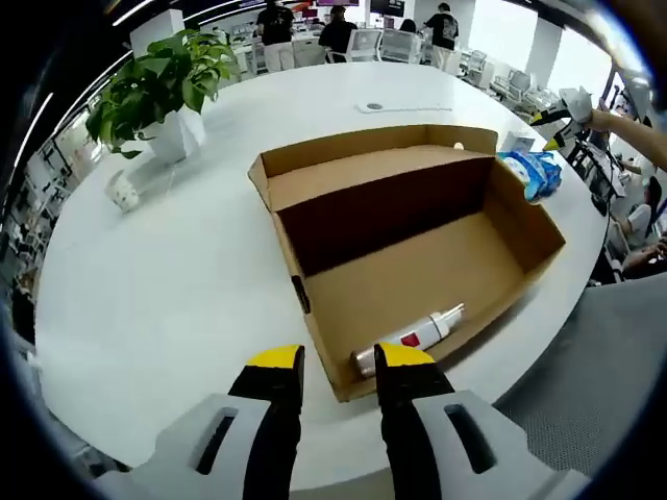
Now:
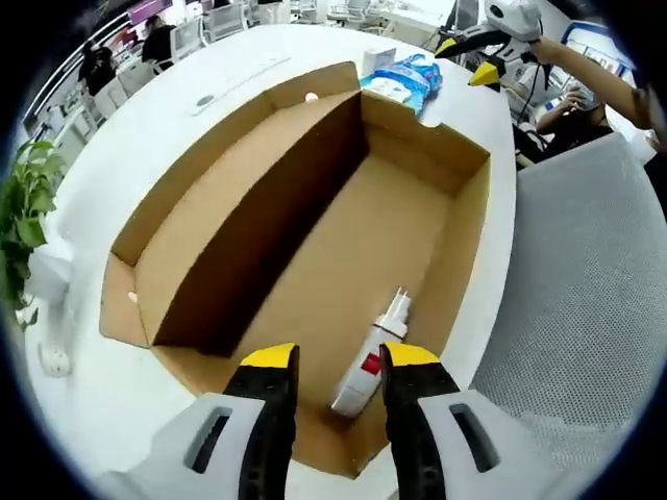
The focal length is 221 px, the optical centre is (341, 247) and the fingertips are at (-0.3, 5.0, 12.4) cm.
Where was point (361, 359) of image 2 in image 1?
[404, 334]
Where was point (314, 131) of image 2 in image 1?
[449, 167]
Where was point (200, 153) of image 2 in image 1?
[358, 139]
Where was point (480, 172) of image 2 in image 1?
[552, 255]
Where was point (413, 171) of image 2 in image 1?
[505, 238]
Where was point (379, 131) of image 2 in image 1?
[494, 193]
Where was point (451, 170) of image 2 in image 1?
[533, 247]
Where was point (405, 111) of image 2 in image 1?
[517, 184]
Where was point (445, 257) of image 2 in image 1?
[500, 302]
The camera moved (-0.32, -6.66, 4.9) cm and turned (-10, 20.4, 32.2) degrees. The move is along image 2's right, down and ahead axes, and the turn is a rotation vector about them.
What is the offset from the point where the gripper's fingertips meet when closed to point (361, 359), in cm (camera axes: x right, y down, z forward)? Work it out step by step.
In image 1: (404, 334)
Lens distortion: too large to triangulate
Depth ≈ 15.7 cm
Right of the camera ≈ 1.6 cm
Down from the camera ≈ 8.8 cm
From the fingertips = (right, down, depth) − fingertips = (1.6, 8.8, 15.7) − (-0.3, 5.0, 12.4) = (1.9, 3.8, 3.3) cm
Between the fingers? no
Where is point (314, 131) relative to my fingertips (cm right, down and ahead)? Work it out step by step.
In image 1: (449, 167)
Lens distortion: too large to triangulate
Depth ≈ 16.2 cm
Right of the camera ≈ -2.2 cm
Down from the camera ≈ -9.5 cm
From the fingertips = (right, down, depth) − fingertips = (-2.2, -9.5, 16.2) − (-0.3, 5.0, 12.4) = (-1.9, -14.5, 3.8) cm
Between the fingers? no
